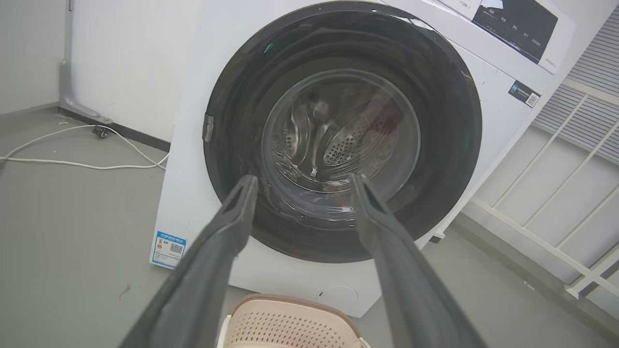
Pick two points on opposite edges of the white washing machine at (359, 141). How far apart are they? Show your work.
True span ≈ 62.6 cm
Edge pixels: (180, 106), (493, 168)
Span in pixels = √((493 - 180)² + (168 - 106)²) = 319 px
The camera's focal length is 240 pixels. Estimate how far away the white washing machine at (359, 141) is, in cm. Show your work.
Distance = focal length × true span / span in pixels = 240 × 62.6 / 319 = 47.1 cm
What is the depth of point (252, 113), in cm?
41.3
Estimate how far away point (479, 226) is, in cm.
166.7
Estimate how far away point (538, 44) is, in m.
0.391
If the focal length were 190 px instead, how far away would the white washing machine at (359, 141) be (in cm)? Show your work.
Distance = focal length × true span / span in pixels = 190 × 62.6 / 319 = 37.3 cm
